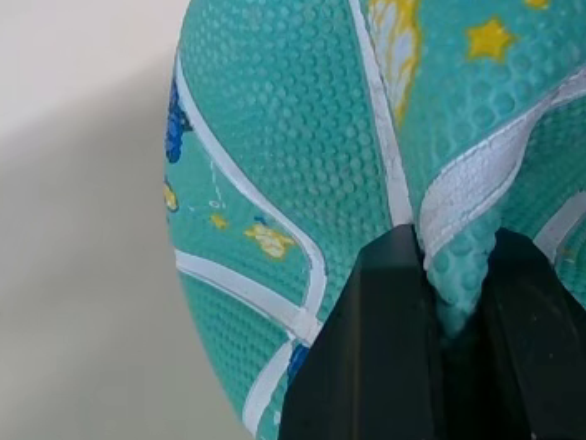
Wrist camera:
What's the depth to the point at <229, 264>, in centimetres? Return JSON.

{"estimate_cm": 13.0}

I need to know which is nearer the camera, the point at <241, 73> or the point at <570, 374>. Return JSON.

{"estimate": "point at <570, 374>"}

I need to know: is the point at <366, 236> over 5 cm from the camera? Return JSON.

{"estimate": true}

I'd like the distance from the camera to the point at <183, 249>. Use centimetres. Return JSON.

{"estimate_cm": 14.0}

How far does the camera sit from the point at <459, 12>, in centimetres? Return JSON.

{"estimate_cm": 7.6}

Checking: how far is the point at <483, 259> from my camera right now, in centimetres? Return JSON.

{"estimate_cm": 7.2}

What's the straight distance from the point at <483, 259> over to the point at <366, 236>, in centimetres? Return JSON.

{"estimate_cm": 3.3}

